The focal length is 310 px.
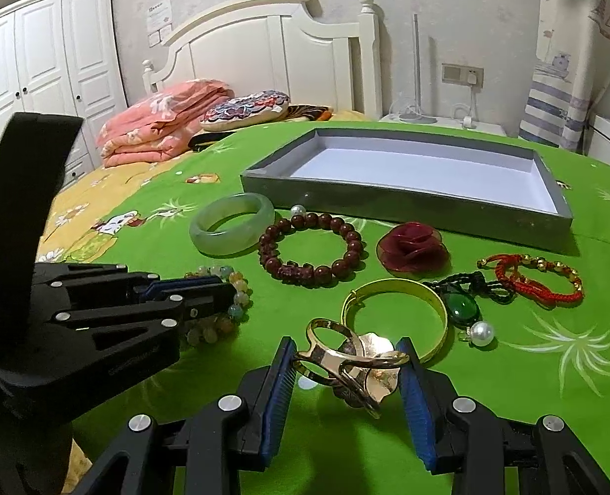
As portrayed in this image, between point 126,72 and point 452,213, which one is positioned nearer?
point 452,213

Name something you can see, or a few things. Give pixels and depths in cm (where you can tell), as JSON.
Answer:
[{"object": "jade bangle", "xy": [230, 223]}, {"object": "red cord bracelet", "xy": [533, 277]}, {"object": "dark red bead bracelet", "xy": [312, 254]}, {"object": "pastel bead bracelet", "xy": [236, 313]}, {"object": "grey tray", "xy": [405, 205], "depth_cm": 22.5}, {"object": "gold bangle", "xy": [395, 314]}]

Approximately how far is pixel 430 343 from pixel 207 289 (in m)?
0.127

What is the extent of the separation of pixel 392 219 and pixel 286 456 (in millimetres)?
188

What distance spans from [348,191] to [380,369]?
6.58 inches

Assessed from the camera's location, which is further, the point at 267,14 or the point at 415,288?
the point at 267,14

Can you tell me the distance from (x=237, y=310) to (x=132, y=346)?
3.53 inches

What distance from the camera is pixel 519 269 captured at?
173 millimetres

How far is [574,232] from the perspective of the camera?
7.59 inches

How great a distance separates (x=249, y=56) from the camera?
1336 mm

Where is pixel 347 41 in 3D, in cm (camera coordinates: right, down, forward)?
(15.1, -89.9, 109.6)

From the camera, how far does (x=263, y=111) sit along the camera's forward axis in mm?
1057

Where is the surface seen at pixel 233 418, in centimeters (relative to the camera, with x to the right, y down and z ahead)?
(-2.0, 4.4, 7.0)

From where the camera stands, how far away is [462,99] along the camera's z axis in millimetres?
1054

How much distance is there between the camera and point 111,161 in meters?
1.447

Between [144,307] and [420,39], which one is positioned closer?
[144,307]

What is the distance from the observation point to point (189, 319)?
154mm

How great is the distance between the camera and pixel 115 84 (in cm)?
181.9
